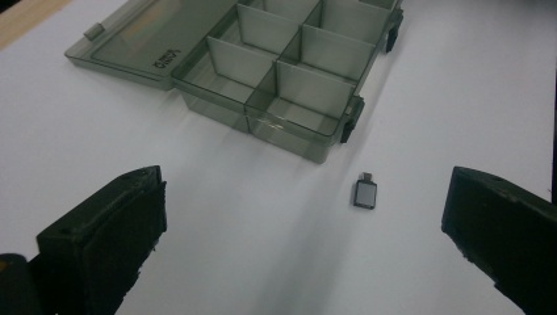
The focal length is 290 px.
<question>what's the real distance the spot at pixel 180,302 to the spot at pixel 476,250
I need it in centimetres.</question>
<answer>It comes to 16.9 cm.</answer>
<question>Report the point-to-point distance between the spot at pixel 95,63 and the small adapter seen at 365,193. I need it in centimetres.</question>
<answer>They're about 27.1 cm apart.</answer>
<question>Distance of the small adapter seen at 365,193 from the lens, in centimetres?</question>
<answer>The camera is 20.5 cm from the small adapter seen at 365,193.</answer>
